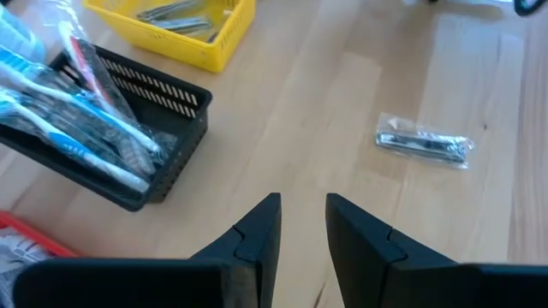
Q: fingertip offset to the yellow basket near <206, 55> in gripper frame? Tell me briefly.
Answer: 3.1in left, 2.2in up and 7.5in forward to get there.
Q: fingertip offset to the red basket near <52, 246> in gripper frame? Tell me briefly.
Answer: 7.3in left, 3.3in down and 3.2in forward to get there.
Which way should I jog the tool to line it up with the toothbrush near <63, 141>, left or right? Tell me briefly.
Answer: Going by the photo, left.
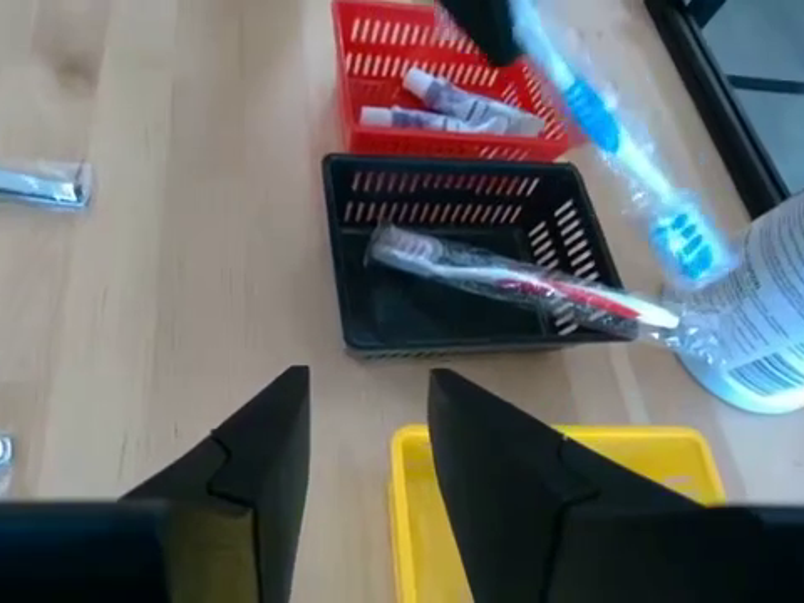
Q: fingertip offset to the red basket near <387, 41> in gripper frame? Tell me briefly.
Answer: 1.3in right, 3.6in up and 12.4in forward to get there.
Q: fingertip offset to the yellow basket near <664, 453> in gripper frame? Tell me briefly.
Answer: 6.0in right, 4.1in down and 4.8in forward to get there.
Which way should I jog the tool to line it up with the black basket near <511, 208>, left or right? Tell me briefly.
Answer: Going by the photo, right.
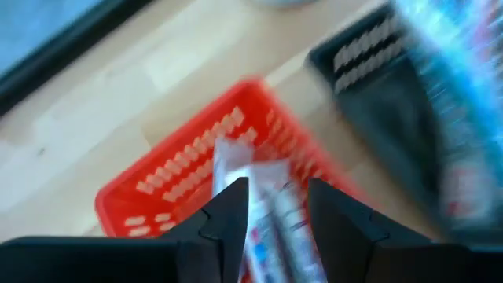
Q: fingertip offset to the black basket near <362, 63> in gripper frame? Tell me briefly.
Answer: 2.3in right, 1.9in up and 2.8in forward to get there.
